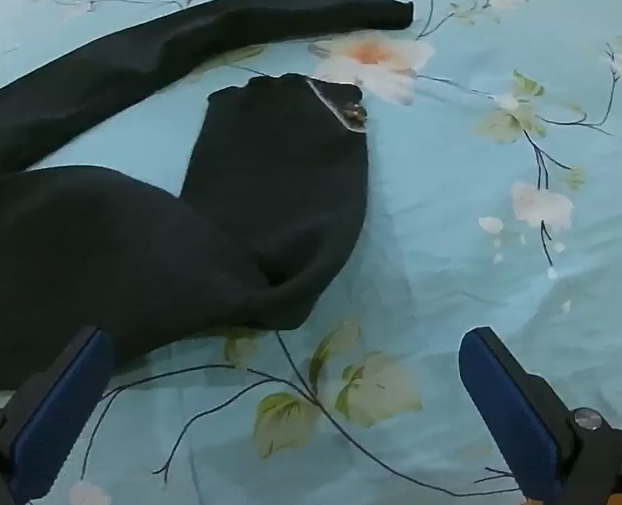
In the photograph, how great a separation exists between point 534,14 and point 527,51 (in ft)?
0.26

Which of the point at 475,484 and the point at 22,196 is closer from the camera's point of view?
the point at 475,484

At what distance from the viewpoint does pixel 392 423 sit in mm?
182

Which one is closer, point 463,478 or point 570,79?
point 463,478

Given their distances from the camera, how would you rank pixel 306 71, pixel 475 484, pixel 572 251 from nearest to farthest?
pixel 475 484
pixel 572 251
pixel 306 71

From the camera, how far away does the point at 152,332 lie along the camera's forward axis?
16.8 centimetres

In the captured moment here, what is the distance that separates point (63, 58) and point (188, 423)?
36.2 centimetres

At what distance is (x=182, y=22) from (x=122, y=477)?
36.1 centimetres

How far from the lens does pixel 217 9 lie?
325mm

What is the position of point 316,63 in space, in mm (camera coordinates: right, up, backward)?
(6, 144, -293)

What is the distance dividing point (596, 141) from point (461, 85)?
0.11 meters

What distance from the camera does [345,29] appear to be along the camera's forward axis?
31.3cm

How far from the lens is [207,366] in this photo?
7.63 inches

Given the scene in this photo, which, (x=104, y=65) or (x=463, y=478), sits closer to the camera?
(x=463, y=478)

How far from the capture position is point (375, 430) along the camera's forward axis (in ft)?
0.59

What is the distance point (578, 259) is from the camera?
20.0cm

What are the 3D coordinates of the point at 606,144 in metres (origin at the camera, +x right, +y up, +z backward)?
(0.214, 0.070, -0.233)

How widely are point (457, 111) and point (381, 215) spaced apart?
0.338 feet

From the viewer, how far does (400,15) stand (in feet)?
1.00

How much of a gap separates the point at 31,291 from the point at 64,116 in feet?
0.51

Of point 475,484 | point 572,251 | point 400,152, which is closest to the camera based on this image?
point 475,484

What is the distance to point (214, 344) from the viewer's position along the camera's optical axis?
0.20 m

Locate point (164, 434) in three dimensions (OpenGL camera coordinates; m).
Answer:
(-0.070, -0.092, -0.181)
